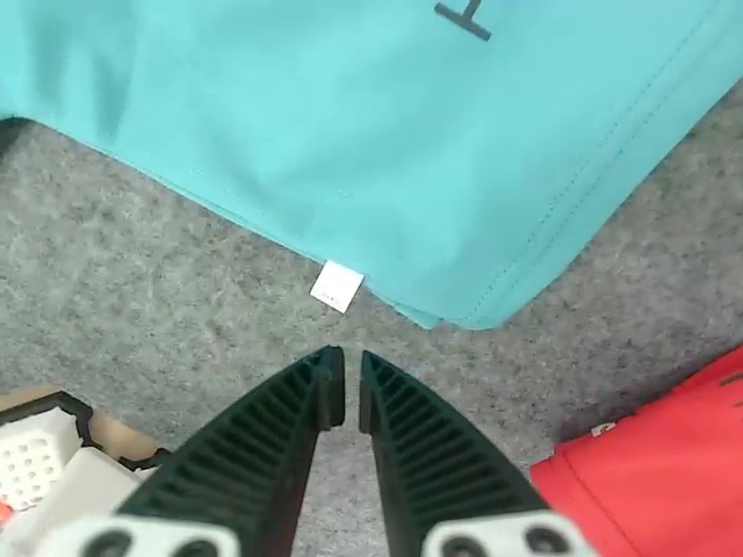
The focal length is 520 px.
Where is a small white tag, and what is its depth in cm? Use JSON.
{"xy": [336, 286], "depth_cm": 20.2}
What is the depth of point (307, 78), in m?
0.167
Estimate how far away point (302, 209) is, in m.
0.189
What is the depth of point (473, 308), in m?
0.203
